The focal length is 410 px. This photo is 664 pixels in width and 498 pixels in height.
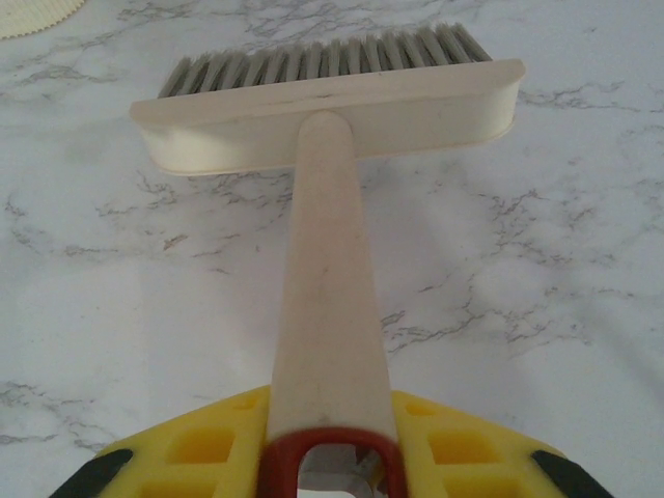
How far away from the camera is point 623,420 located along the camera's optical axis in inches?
7.92

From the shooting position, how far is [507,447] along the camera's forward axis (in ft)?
0.217

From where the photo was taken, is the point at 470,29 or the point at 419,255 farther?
the point at 470,29

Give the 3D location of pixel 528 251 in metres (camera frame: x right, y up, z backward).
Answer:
(0.113, 0.001, -0.234)

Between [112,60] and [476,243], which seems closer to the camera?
[476,243]

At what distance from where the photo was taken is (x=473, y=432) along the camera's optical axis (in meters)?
0.072

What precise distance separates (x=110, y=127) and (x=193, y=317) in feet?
0.472

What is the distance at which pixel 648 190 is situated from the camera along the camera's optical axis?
0.249 m

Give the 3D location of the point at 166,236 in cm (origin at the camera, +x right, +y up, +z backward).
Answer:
(-9.6, 1.0, -23.7)

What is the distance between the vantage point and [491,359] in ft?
0.695

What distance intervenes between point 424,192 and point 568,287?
96mm

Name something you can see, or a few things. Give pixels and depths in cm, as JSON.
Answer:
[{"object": "brush", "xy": [332, 104], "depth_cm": 15.1}]

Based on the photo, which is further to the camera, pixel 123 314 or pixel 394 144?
pixel 123 314

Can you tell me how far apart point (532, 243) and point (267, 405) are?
204mm

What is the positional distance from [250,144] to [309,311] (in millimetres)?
96

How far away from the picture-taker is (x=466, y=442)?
0.072m

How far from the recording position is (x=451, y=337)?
216 millimetres

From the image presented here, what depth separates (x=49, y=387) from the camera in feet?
0.675
